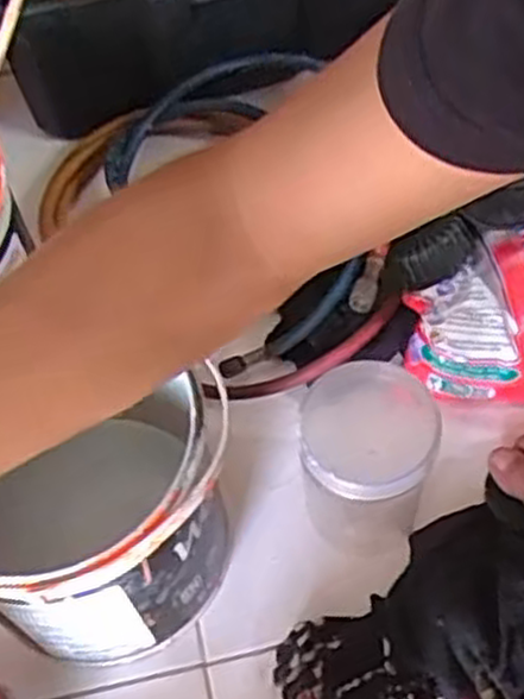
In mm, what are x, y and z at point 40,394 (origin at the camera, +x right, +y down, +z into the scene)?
(-83, 18, 345)

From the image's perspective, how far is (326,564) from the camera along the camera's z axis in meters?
0.62

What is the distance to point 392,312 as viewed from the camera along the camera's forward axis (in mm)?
647

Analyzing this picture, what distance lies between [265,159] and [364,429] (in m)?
0.32

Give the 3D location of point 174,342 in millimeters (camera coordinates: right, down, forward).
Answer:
(-34, -1, 364)

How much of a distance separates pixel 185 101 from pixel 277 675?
506mm

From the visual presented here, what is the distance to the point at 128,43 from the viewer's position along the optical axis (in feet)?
2.47

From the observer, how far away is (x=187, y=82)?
2.667 feet

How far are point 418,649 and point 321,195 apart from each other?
1.118 ft

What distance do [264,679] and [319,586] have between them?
75 millimetres

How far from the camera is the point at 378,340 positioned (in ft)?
2.15

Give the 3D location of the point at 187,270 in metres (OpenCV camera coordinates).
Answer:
(-0.027, -0.029, 0.345)

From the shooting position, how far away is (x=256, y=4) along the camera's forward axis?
0.76 metres

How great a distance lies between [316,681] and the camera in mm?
534

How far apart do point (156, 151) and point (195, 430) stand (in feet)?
1.33

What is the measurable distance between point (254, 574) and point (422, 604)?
5.04 inches

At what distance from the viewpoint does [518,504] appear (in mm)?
607

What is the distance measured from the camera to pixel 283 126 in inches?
13.13
